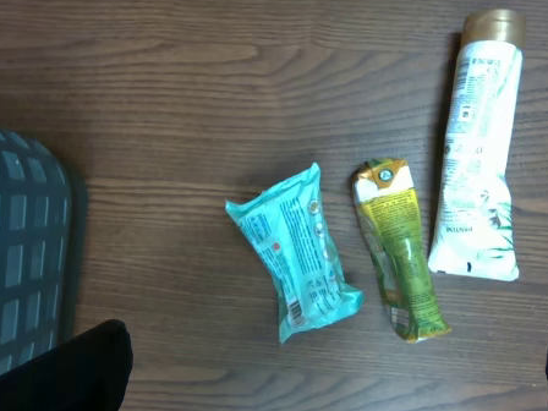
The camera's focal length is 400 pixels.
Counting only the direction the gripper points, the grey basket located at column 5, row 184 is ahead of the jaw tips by 15.0 centimeters.
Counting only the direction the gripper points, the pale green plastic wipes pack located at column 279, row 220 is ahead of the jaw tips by 20.7 centimeters.
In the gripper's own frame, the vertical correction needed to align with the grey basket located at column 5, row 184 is 2.3 centimeters down.
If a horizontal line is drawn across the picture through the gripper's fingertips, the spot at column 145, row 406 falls below it.
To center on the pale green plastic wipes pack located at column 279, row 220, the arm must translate left.
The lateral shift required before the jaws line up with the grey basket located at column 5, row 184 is 20.0 centimeters left.
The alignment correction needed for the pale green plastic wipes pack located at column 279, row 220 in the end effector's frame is 4.1 centimeters left and 7.9 centimeters down.
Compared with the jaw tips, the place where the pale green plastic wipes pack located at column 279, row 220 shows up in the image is higher.
